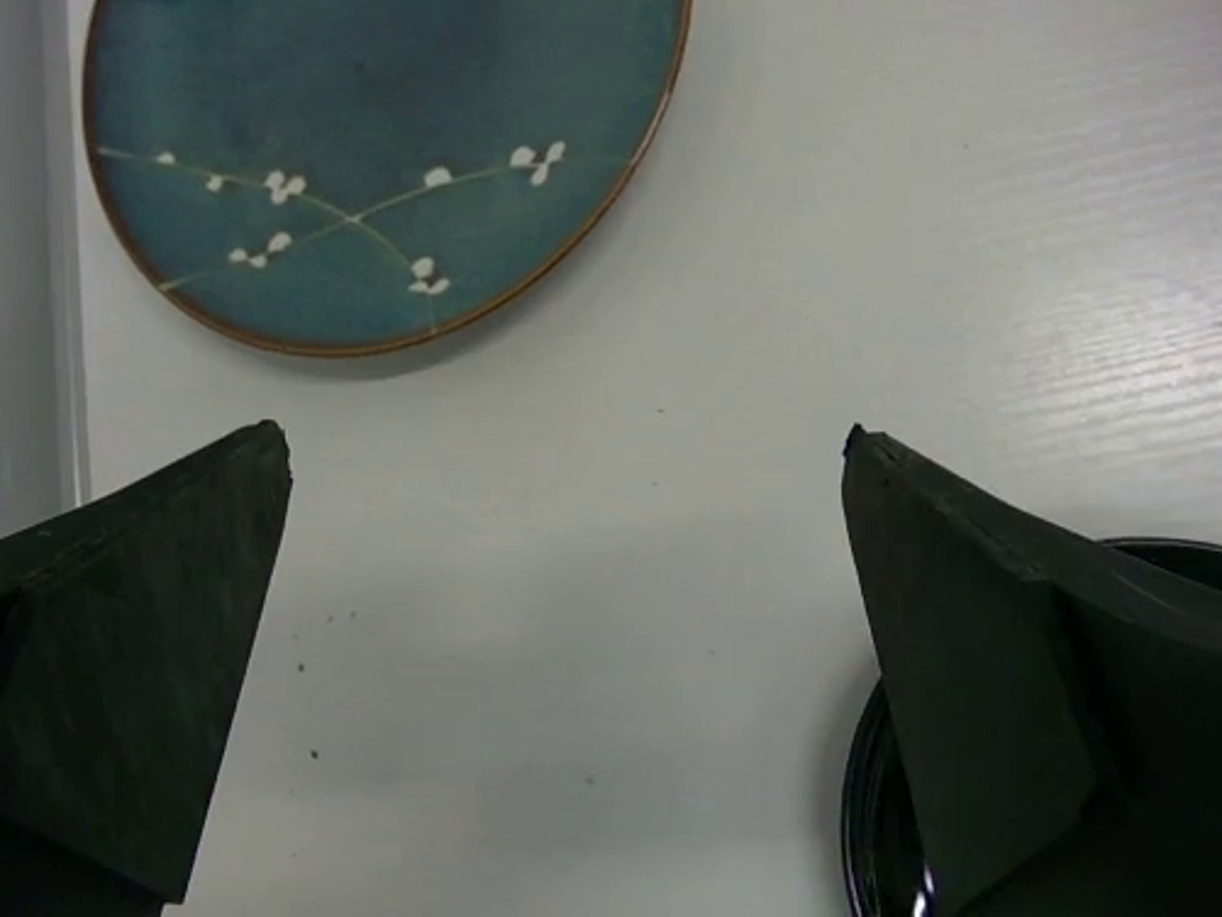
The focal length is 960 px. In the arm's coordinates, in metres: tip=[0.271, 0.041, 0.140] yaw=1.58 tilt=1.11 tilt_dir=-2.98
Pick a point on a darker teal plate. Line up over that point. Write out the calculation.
Darker teal plate: pixel (393, 3)
Going straight down, the gripper lands at: (719, 493)
Error right in the picture ~ -0.100 m
Error up in the picture ~ 0.165 m
Picture right, in the arm's axes = (cos(yaw), sin(yaw)) = (cos(1.58), sin(1.58)) = (-0.009, 1.000)
Picture up, in the arm's axes = (-sin(yaw), cos(yaw)) = (-1.000, -0.009)
Move = error right * picture right + error up * picture up = -0.100 * (-0.009, 1.000) + 0.165 * (-1.000, -0.009) = (-0.164, -0.101) m
Target = tip + move = (0.271, 0.041) + (-0.164, -0.101) = (0.107, -0.060) m
Length of the move = sqrt((-0.164)**2 + (-0.101)**2) = 0.193 m
Lined up before moving (within 0.02 m)? 0.193 >= 0.02, so no
